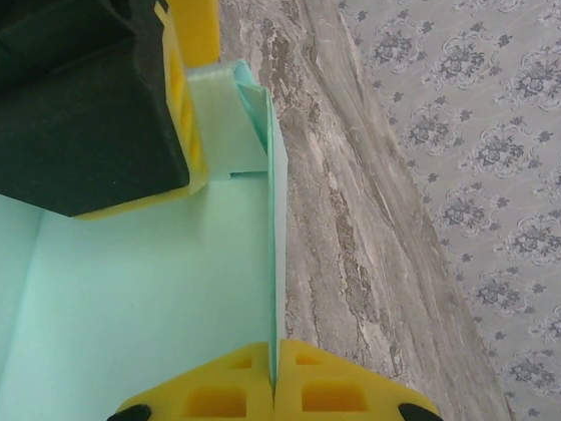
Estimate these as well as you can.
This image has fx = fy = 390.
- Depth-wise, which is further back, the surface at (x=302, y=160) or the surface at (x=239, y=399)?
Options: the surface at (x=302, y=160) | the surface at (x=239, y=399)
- the surface at (x=302, y=160)
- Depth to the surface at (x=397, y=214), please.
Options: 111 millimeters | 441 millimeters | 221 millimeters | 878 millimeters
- 441 millimeters
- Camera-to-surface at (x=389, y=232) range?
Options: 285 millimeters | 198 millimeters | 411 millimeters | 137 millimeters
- 411 millimeters
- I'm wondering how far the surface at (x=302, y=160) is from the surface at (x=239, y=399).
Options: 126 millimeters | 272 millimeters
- 272 millimeters
